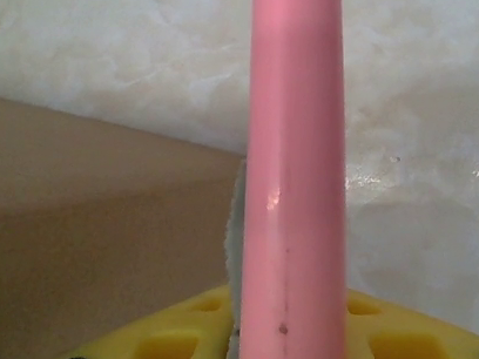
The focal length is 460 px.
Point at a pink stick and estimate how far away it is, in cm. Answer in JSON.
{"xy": [295, 244], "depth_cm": 5.6}
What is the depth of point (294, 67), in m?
0.060
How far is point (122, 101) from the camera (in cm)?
22.0
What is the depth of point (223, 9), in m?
0.206
